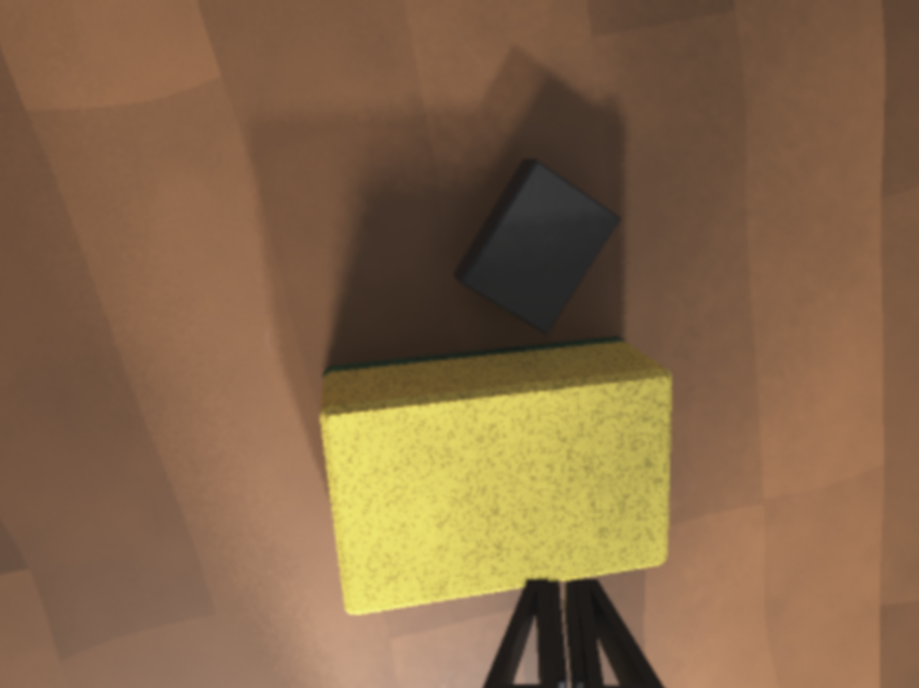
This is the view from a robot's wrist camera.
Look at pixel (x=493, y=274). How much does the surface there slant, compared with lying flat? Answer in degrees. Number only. 0
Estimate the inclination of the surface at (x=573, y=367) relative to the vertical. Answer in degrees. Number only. 0
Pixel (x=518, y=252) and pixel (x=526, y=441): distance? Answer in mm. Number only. 54
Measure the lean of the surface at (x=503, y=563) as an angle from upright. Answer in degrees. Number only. 90
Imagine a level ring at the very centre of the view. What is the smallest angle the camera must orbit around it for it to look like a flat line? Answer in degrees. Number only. 73
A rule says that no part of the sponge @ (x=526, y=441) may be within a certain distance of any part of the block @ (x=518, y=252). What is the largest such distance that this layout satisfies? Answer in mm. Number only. 7
